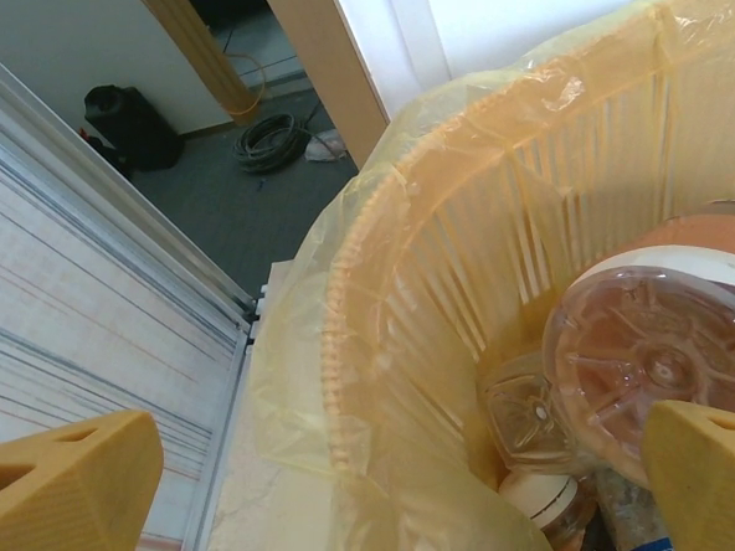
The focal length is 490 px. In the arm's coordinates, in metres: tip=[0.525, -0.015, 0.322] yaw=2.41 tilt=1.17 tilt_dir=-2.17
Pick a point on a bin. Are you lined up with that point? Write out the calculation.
Bin: pixel (519, 171)
Going straight down, the gripper lands at: (417, 449)
Offset right in the image ≈ 0.035 m
Offset up in the image ≈ 0.085 m
Image right, in the arm's axes = (cos(yaw), sin(yaw)) = (cos(2.41), sin(2.41)) = (-0.744, 0.668)
Image up, in the arm's axes = (-sin(yaw), cos(yaw)) = (-0.668, -0.744)
Move = offset right * image right + offset up * image up = 0.035 * (-0.744, 0.668) + 0.085 * (-0.668, -0.744) = (-0.083, -0.040) m
Goal = tip + move = (0.525, -0.015) + (-0.083, -0.040) = (0.442, -0.055) m
Length of the move = sqrt((-0.083)^2 + (-0.040)^2) = 0.092 m
Lined up (within 0.02 m)? 0.092 >= 0.02, so no
